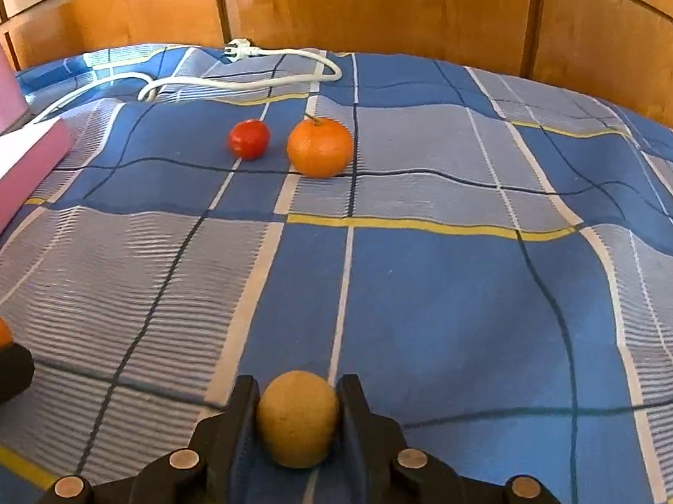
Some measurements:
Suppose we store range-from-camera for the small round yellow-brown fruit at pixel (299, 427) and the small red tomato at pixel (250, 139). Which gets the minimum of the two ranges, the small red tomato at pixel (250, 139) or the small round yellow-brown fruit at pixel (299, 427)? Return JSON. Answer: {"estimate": "the small round yellow-brown fruit"}
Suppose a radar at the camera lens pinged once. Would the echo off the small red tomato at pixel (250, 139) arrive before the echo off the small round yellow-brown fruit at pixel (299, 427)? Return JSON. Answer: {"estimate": "no"}
